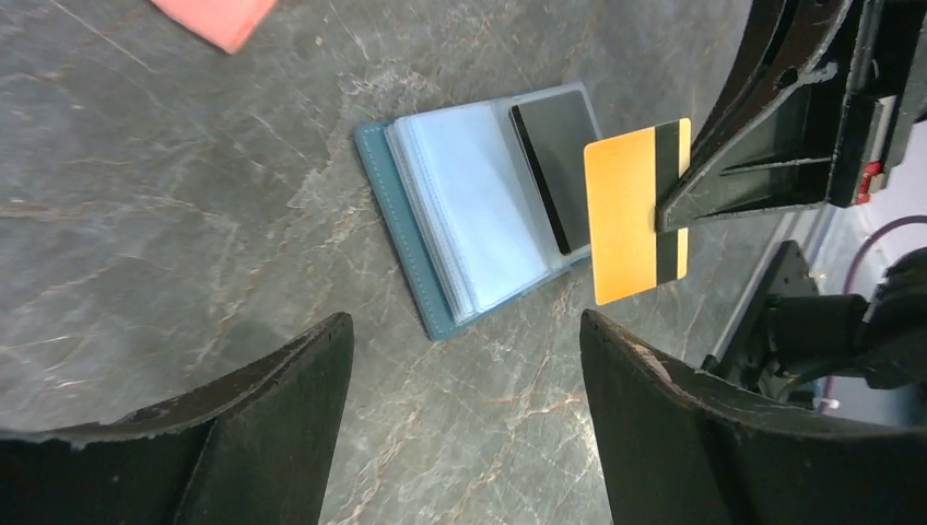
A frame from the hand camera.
To grab the card at (635, 161), do I steer left or right?
Right.
How much approach distance remains between the fingertips and the card at (635, 161)?
9.1 centimeters.
